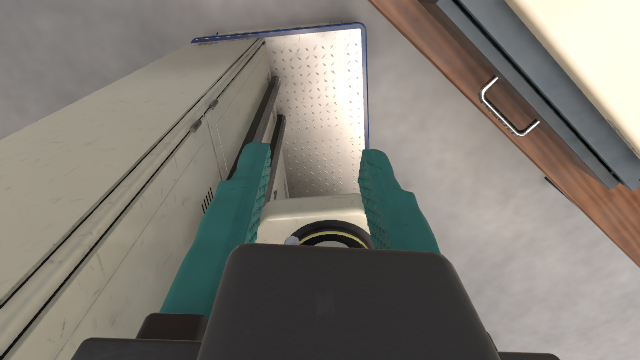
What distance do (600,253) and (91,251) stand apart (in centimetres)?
232.1

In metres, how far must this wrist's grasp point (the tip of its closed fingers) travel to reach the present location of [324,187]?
1.339

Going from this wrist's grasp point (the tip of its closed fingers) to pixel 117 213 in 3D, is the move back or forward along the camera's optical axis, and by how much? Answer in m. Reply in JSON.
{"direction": "forward", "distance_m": 0.140}

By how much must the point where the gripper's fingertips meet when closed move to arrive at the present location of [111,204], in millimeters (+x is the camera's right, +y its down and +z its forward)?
(-171, 29, 136)

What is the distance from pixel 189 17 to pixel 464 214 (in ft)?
4.810

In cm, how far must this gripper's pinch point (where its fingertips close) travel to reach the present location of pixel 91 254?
20.2

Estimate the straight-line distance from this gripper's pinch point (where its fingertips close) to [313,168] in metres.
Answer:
1.296

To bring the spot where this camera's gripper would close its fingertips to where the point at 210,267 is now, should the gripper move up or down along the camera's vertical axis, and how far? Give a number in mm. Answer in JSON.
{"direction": "down", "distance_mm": 30}

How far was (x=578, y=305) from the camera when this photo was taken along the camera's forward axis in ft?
6.825

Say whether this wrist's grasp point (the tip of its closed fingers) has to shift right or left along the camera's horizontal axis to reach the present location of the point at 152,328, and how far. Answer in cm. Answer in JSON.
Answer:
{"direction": "left", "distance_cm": 3.0}

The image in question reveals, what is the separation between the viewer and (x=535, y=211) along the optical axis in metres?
1.768

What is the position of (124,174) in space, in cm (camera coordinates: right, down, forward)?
(-18.6, -0.5, 34.9)

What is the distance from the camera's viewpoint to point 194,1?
51.81 inches

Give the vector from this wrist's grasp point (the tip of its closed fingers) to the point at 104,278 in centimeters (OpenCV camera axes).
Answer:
(-16.1, 8.3, 10.9)

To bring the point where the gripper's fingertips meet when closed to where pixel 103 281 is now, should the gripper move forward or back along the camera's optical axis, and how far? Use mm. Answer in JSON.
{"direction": "forward", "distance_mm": 108}

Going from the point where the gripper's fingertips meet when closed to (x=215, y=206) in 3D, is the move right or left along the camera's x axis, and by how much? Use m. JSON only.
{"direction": "left", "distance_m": 0.030}

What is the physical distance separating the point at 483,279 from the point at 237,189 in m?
2.132

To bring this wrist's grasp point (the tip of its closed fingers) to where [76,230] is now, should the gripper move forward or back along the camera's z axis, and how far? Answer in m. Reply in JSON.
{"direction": "forward", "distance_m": 0.105}

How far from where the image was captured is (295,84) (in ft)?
4.272

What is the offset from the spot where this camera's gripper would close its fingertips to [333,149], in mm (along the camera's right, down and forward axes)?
(55, -110, 1257)
